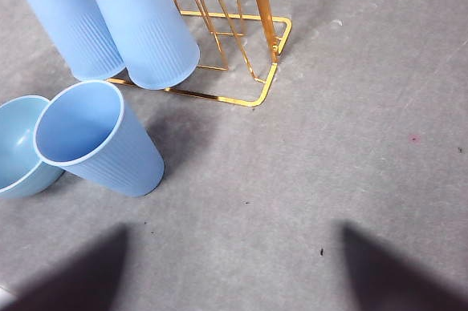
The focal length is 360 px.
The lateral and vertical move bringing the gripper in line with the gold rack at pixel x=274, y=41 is 44 mm to the right and 36 mm up.
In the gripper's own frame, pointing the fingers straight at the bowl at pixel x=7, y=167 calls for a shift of 266 mm to the left and 106 mm down.
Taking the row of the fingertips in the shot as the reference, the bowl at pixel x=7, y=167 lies above it.
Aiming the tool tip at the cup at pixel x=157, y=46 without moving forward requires 75 mm to the left and 35 mm up.
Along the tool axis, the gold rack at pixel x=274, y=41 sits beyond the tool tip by 305 mm.
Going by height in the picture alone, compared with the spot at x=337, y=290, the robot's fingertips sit higher.
